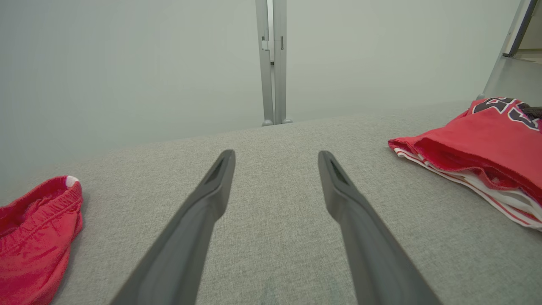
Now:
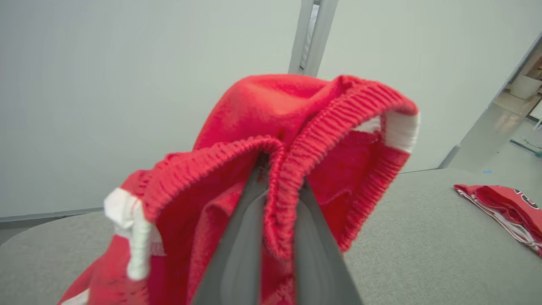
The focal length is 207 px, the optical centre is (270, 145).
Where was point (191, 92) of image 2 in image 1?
[173, 61]
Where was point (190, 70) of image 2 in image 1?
[168, 41]
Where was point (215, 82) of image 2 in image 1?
[192, 49]
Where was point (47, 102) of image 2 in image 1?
[62, 86]
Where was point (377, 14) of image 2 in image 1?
out of view
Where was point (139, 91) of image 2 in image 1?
[130, 66]
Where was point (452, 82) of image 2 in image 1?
[446, 16]
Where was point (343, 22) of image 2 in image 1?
out of view
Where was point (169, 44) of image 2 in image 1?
[146, 20]
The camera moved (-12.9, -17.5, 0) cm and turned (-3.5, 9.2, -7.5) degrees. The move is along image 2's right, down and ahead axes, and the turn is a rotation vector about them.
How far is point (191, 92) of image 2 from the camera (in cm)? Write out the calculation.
Match in image 1: (173, 61)
Lens distortion: small
Corrected for the turn = (173, 61) rotated by (3.5, -9.2, 7.5) degrees = (140, 21)
Shift in y = 21 − 92 = -71 px
Pixels from centre = 21 − 145 = -124 px
Depth = (focal length × move down − pixels from centre × move ahead) / shift = (207 × (-17.5) − (-124) × 0) / (-71) = (-3622.5 − 0) / (-71) = -3622.5 / (-71) = 51.0 cm
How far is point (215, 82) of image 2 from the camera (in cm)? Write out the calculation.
Match in image 1: (192, 49)
Lens distortion: small
Corrected for the turn = (192, 49) rotated by (3.5, -9.2, 7.5) degrees = (164, 12)
Shift in y = 12 − 82 = -70 px
Pixels from centre = 12 − 145 = -133 px
Depth = (focal length × move down − pixels from centre × move ahead) / shift = (207 × (-17.5) − (-133) × 0) / (-70) = (-3622.5 − 0) / (-70) = -3622.5 / (-70) = 51.8 cm
